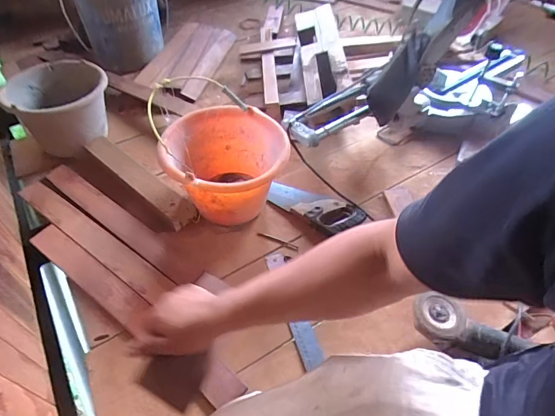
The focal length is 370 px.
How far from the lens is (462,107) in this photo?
3.730ft

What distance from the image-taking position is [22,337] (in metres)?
0.619

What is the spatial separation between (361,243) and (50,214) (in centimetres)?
82.2

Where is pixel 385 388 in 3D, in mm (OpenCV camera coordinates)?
(108, 184, 395)

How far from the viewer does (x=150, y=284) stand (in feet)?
2.578

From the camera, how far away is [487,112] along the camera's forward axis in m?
1.115

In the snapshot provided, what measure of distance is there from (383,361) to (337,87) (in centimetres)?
91.5

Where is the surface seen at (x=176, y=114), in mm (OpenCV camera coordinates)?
(-322, -296, 1145)

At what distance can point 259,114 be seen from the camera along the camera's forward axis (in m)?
0.868

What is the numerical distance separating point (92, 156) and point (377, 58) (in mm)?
1089

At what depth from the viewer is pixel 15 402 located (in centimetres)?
50.3

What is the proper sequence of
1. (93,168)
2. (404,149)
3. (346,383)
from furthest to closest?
(404,149) > (93,168) > (346,383)

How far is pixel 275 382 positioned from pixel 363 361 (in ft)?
1.016

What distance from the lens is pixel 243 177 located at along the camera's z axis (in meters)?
1.017

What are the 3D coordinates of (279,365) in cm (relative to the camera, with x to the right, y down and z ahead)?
(0.1, 29.4, 70.6)

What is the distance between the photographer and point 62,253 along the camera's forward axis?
834 millimetres

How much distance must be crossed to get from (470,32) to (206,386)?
1.097 metres

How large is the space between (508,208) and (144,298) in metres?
0.704

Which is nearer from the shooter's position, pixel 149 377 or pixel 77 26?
pixel 149 377

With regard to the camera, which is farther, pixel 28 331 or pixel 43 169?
pixel 43 169

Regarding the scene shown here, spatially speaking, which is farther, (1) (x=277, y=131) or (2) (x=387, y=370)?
(1) (x=277, y=131)

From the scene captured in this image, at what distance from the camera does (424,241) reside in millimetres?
316

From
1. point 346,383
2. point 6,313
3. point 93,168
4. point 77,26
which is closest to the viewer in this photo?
point 346,383
